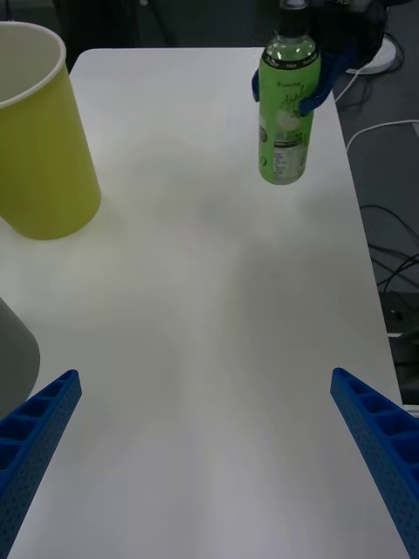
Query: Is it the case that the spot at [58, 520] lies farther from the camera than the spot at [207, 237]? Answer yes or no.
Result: no
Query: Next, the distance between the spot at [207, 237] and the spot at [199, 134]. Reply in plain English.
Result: approx 25.1 cm
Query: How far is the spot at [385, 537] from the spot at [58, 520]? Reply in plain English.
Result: Straight line: 33.4 cm.
